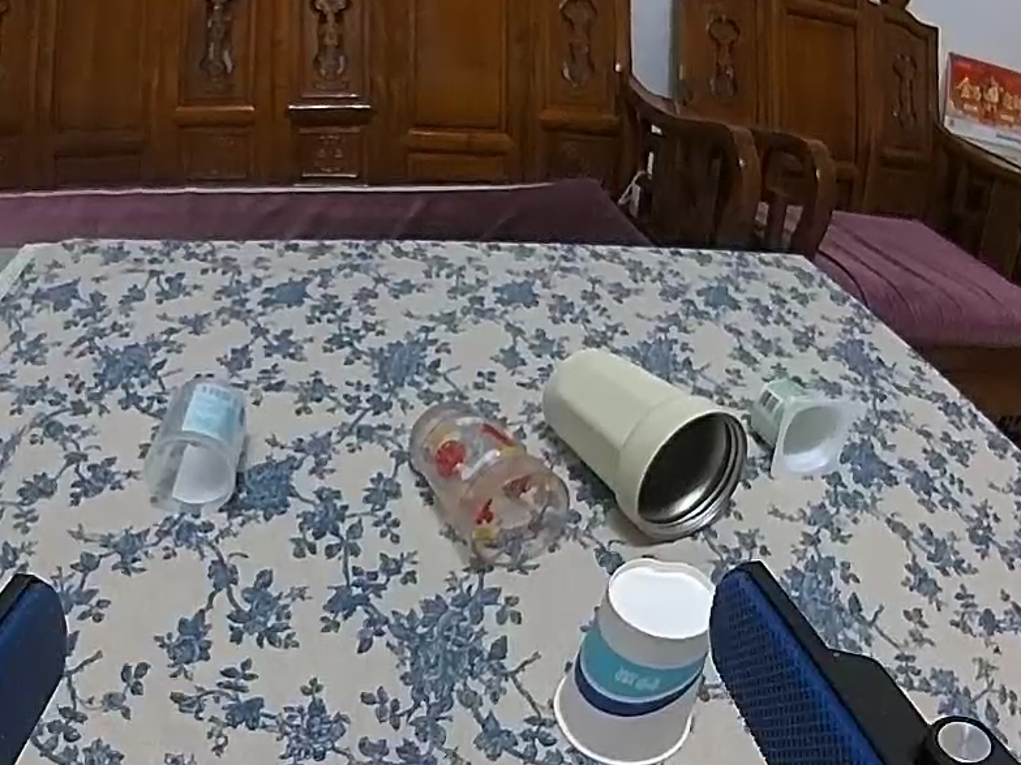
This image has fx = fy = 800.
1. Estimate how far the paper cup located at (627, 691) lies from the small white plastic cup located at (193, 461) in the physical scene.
around 29.3 cm
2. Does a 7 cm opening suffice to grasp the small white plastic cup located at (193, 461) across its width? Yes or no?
yes
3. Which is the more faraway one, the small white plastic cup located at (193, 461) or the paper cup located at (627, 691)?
the small white plastic cup
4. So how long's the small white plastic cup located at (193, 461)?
around 8.8 cm
